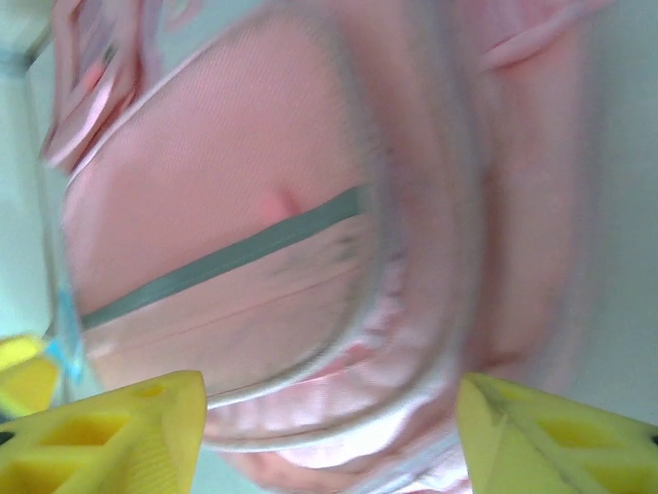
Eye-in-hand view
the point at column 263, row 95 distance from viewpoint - 0.17 m
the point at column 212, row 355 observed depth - 0.19 m
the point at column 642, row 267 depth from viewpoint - 0.18 m
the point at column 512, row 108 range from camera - 0.16 m
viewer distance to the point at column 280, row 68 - 0.17 m
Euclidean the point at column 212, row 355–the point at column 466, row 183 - 0.14 m
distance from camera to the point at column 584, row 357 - 0.20 m
